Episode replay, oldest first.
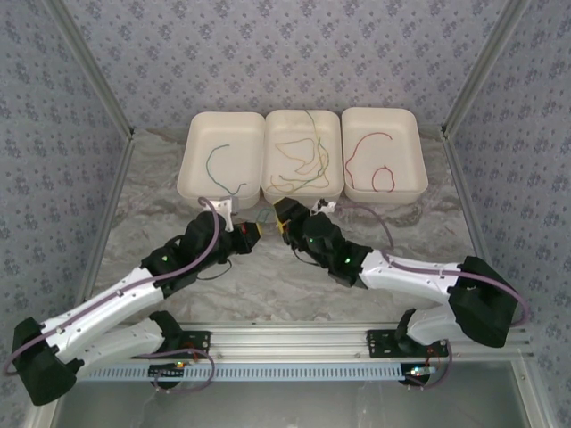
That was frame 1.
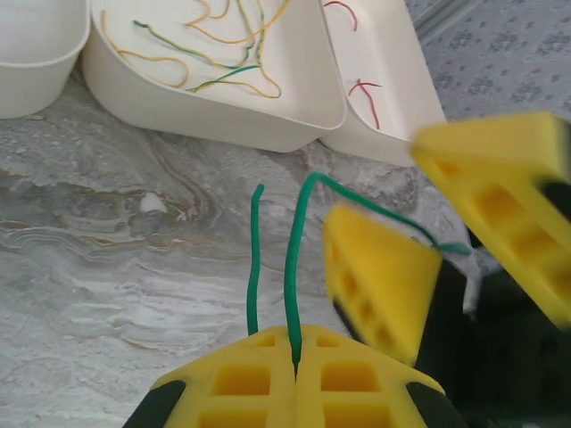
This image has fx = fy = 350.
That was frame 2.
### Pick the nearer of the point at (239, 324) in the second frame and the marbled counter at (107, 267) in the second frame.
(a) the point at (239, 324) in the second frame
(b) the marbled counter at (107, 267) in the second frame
b

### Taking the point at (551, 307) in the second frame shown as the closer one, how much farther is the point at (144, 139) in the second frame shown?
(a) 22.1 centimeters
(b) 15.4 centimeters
a

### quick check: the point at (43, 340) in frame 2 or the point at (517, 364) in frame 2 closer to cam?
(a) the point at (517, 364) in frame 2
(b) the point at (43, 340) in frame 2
a

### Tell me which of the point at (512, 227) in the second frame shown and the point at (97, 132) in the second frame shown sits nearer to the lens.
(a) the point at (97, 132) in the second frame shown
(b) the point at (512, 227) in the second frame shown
b

